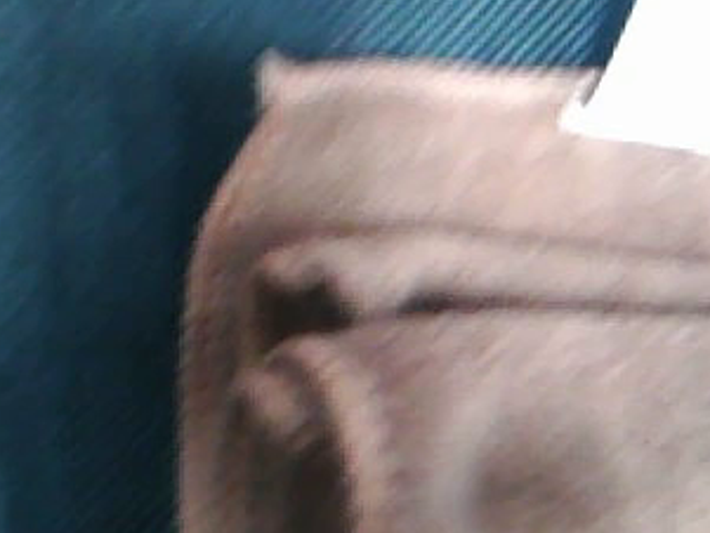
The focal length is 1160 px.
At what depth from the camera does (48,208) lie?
141 millimetres

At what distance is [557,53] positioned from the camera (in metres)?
0.16

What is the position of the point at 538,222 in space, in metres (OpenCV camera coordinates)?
(0.025, -0.006, 0.159)

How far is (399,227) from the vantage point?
5.98 inches

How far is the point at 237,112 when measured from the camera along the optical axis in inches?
5.80

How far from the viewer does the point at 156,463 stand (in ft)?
0.48

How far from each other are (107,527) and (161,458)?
0.01 meters

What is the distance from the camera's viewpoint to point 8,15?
0.14m

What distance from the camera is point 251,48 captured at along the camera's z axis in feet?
0.48

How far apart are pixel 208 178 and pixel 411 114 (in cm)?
2.8

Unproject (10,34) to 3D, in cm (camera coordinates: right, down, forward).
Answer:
(-4.1, -2.8, 14.0)

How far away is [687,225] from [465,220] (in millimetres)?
34

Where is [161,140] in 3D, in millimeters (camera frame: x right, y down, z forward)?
(-24, -16, 145)

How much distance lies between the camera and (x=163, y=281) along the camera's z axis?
5.70 inches

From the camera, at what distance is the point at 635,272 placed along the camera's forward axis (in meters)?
0.16

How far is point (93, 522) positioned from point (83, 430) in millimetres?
11

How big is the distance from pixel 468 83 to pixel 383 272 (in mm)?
29
